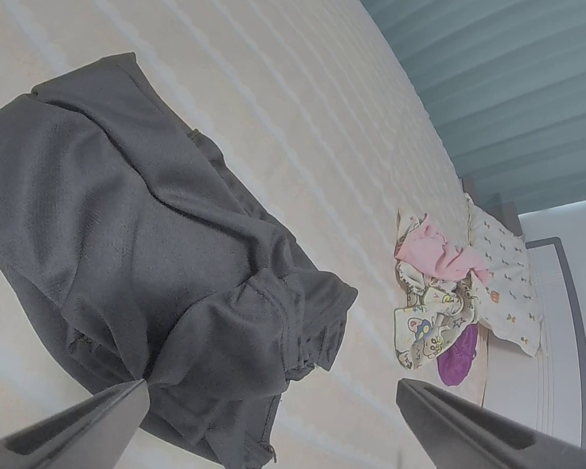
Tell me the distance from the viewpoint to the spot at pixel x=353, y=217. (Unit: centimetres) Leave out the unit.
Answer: 37.8
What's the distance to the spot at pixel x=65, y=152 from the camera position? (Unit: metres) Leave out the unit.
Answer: 0.121
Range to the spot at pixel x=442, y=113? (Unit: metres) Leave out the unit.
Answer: 1.362
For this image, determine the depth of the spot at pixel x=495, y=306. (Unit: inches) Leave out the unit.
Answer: 33.8
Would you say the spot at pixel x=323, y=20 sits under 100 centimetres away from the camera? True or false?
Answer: True.
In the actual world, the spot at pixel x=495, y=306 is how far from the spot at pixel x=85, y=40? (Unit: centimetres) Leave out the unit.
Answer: 122.7
